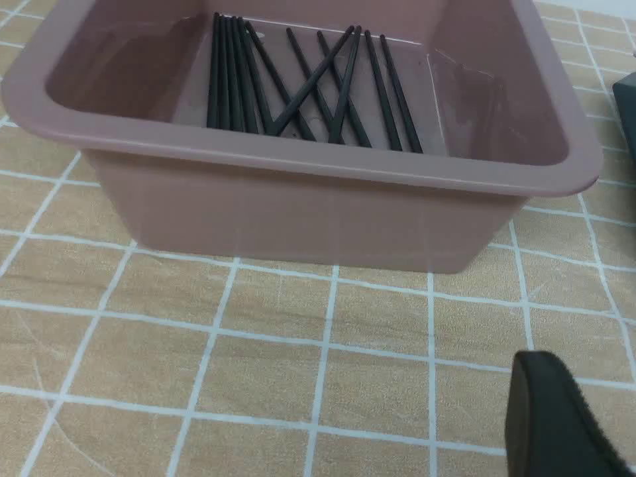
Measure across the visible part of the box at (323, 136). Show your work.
Physical span ≈ 21.2 cm
Edges: (43, 136), (596, 136)
Span in the image = 596 - 43 = 553 px
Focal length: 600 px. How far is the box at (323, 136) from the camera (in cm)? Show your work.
Distance from the camera = focal length × physical span / span in the image = 600 × 21.2 / 553 = 23.0 cm
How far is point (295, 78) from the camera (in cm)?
41.3
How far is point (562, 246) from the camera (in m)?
0.347
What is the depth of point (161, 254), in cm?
28.6
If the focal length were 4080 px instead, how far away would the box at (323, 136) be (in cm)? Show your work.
Distance from the camera = focal length × physical span / span in the image = 4080 × 21.2 / 553 = 156.4 cm
